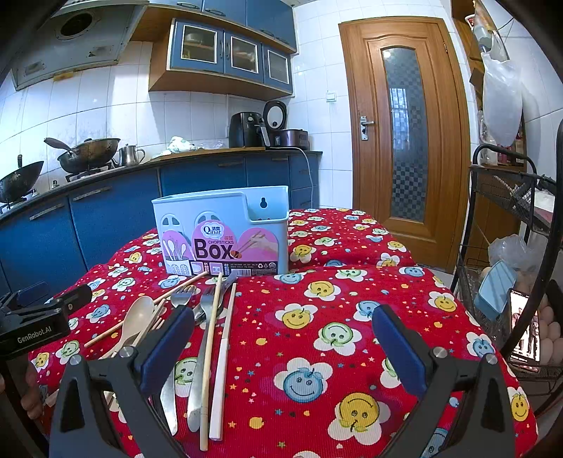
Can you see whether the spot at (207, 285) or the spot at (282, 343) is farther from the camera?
The spot at (207, 285)
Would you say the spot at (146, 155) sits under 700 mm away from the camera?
No
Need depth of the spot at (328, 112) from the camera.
1402 mm
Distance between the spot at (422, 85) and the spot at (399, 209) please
926 mm
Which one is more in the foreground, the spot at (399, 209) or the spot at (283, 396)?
The spot at (283, 396)
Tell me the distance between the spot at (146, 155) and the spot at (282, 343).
1340 mm
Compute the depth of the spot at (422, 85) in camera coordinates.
898 mm
